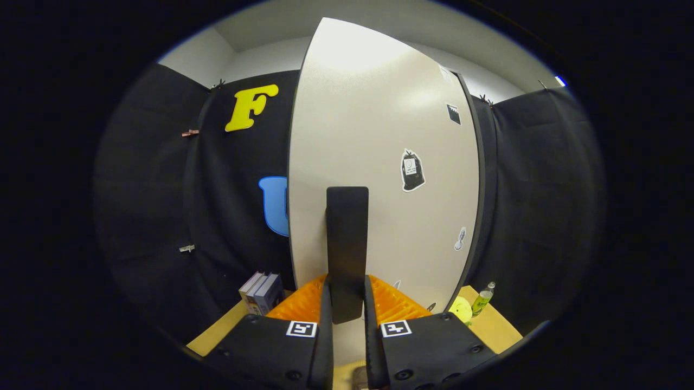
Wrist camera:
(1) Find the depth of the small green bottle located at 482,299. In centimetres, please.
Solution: Approx. 44.3 centimetres
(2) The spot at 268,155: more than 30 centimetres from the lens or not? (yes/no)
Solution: Yes
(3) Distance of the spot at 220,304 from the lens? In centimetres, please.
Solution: Approx. 65.8 centimetres
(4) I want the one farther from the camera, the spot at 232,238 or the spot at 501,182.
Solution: The spot at 501,182
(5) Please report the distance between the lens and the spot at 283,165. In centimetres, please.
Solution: Approx. 74.7 centimetres
